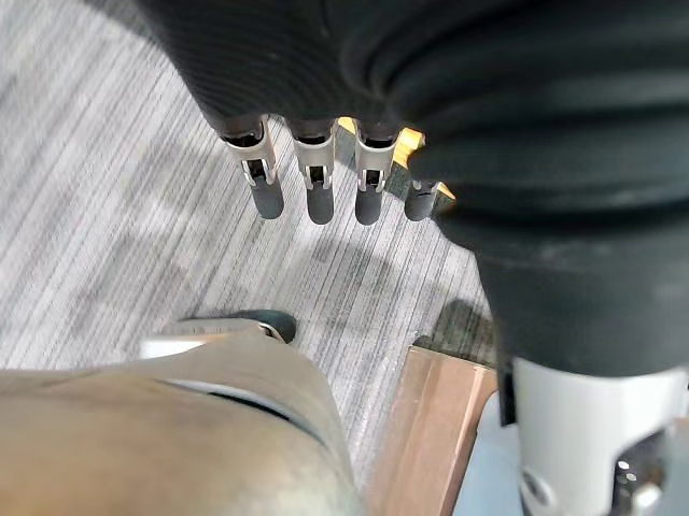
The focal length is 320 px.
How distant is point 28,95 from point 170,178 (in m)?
0.213

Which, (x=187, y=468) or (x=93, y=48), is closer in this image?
(x=187, y=468)

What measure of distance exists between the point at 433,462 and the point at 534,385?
1.678 feet

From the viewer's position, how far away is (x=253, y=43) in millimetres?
66

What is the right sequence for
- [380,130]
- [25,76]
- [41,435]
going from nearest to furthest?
[41,435] < [380,130] < [25,76]

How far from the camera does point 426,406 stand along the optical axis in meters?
0.553

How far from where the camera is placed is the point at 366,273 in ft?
1.910

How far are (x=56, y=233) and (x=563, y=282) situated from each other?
0.607m

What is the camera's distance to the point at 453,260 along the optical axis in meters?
0.646

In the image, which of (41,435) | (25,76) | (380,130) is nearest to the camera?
(41,435)

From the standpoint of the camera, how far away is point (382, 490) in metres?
0.558

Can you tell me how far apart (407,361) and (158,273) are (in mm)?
441

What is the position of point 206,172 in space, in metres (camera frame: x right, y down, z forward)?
(-0.235, -0.154, 0.511)

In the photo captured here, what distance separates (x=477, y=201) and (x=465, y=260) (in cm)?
62.8

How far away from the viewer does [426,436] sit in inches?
20.68

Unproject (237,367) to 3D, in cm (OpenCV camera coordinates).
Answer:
(-4.7, 3.9, 12.9)

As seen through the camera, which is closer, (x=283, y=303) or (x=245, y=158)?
(x=245, y=158)

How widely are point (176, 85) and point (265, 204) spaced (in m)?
0.476

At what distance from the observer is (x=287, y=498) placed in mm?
75

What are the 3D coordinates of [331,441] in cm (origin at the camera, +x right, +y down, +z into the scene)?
(-0.9, 6.1, 11.5)

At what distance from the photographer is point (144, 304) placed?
1.576 ft

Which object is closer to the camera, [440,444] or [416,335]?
[440,444]

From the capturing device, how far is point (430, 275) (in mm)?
626
